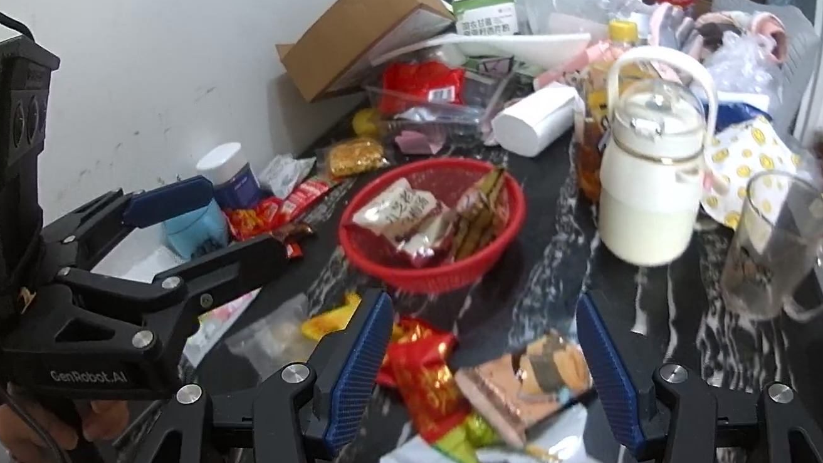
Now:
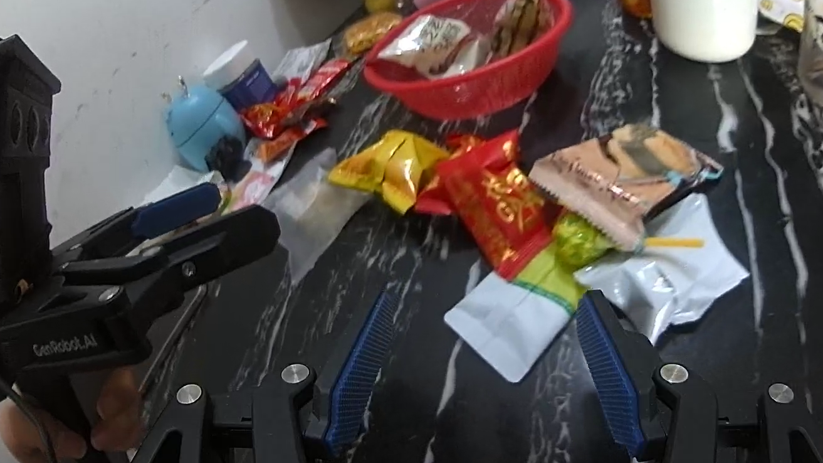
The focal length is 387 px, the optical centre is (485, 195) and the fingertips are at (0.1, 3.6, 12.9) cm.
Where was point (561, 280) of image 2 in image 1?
[467, 451]
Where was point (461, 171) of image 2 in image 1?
[405, 360]
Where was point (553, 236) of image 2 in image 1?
[465, 422]
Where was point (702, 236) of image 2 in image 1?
[571, 446]
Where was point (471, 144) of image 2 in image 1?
[417, 333]
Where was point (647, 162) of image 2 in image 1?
[547, 379]
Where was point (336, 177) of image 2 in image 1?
[306, 331]
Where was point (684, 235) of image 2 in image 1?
[557, 445]
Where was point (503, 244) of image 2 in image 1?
[428, 420]
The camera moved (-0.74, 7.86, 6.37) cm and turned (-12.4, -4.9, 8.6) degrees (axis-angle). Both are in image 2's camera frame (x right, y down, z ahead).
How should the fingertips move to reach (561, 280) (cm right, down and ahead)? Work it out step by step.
Same point in image 1: (467, 451)
Lens distortion: too large to triangulate
Estimated depth ≈ 18.7 cm
Right of the camera ≈ 3.8 cm
Down from the camera ≈ 4.3 cm
Offset = (right, down, depth) − fingertips = (3.8, 4.3, 18.7) − (0.1, 3.6, 12.9) = (3.7, 0.7, 5.8) cm
If I closed now, would that point be between the fingertips? no
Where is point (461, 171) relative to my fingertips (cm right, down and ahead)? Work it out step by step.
Same point in image 1: (405, 360)
Lens distortion: too large to triangulate
Estimated depth ≈ 21.1 cm
Right of the camera = (x − centre x) × depth / focal length = (461 − 485) × 21.1 / 387 = -1.3 cm
Down from the camera = (y − centre y) × depth / focal length = (171 − 195) × 21.1 / 387 = -1.3 cm
Offset = (right, down, depth) − fingertips = (-1.3, -1.3, 21.1) − (0.1, 3.6, 12.9) = (-1.4, -4.9, 8.2) cm
If I closed now, would that point be between the fingertips? no
